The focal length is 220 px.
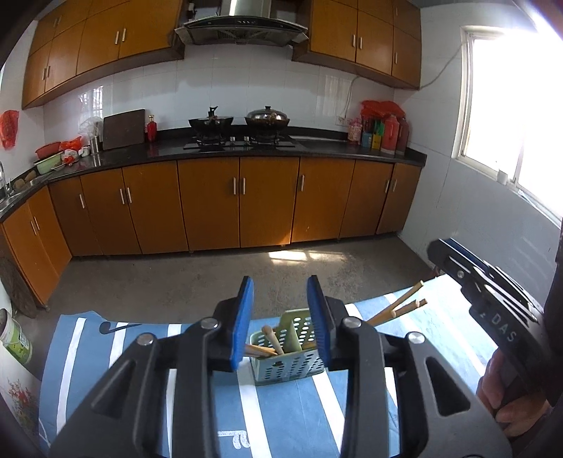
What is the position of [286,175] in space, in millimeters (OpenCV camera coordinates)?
(38, -348, 1356)

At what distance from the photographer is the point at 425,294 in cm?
51.5

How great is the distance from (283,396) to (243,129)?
1.685 metres

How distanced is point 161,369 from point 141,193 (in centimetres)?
139.9

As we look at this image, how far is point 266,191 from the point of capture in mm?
1383

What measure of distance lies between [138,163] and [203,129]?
47.8 cm

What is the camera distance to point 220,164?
1211mm

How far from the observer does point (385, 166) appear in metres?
1.486

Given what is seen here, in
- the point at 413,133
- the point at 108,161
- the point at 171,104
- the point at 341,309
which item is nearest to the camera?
the point at 341,309

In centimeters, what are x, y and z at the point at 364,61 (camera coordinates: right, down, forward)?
(64.4, -129.3, 118.7)

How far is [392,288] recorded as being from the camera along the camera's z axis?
1.376 meters

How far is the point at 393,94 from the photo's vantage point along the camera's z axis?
1713 mm

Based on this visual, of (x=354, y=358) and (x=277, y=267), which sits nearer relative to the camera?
(x=354, y=358)

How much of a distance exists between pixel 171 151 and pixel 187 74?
75.6cm

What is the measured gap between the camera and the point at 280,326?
300 mm

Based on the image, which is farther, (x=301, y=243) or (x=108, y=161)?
(x=301, y=243)

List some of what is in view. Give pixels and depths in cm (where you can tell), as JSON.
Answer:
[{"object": "green-and-white can", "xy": [14, 338]}, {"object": "green perforated utensil holder", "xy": [285, 363], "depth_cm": 25.5}, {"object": "blue-and-white striped cloth", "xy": [106, 352]}, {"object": "grey concrete floor", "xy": [176, 282], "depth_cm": 128.4}]

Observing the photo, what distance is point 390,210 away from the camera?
1731 mm
